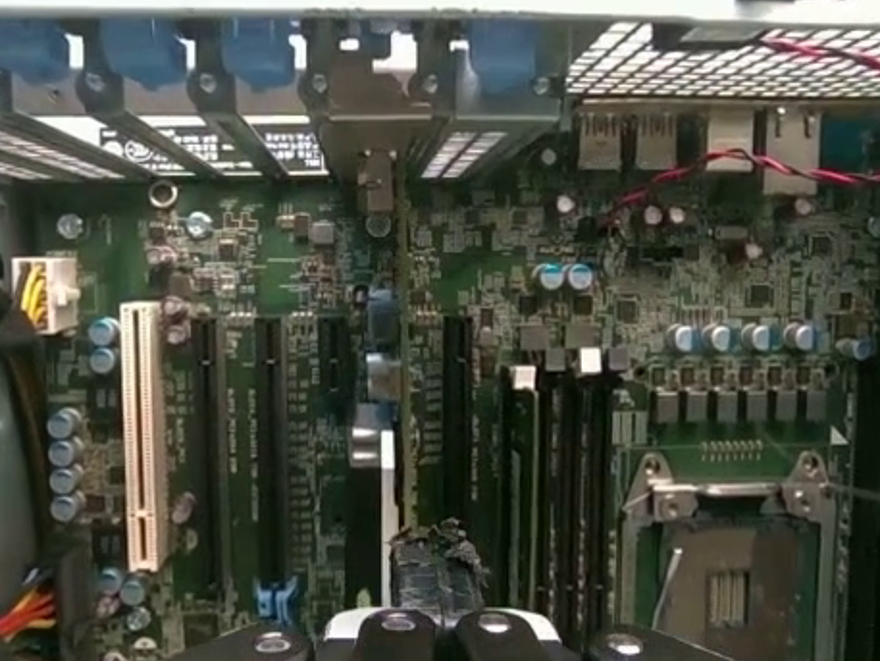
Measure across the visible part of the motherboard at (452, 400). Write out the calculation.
Real span ~ 27.2 cm
Edges: (48, 395), (853, 405)
Span in the image = sqrt((853 - 48)**2 + (405 - 395)**2) = 805 px
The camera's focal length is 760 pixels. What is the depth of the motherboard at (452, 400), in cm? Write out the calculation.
Distance from the camera = focal length * real span / span in the image = 760 * 27.2 / 805 = 25.7 cm
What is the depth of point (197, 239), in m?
0.246
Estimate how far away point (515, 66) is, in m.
0.130
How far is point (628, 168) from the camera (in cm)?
24.4
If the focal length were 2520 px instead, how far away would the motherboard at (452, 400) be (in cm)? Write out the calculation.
Distance from the camera = focal length * real span / span in the image = 2520 * 27.2 / 805 = 85.1 cm
